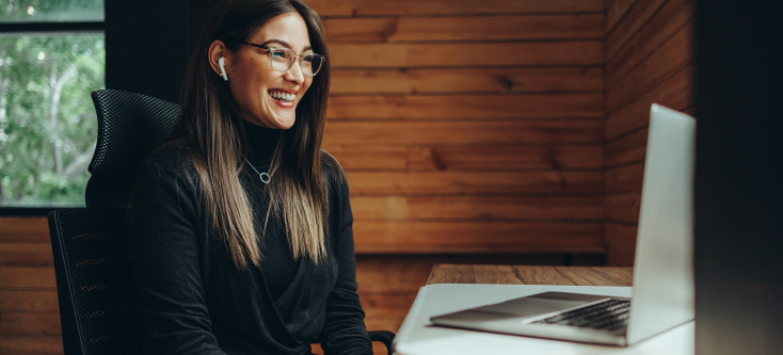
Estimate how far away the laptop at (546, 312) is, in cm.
55.9
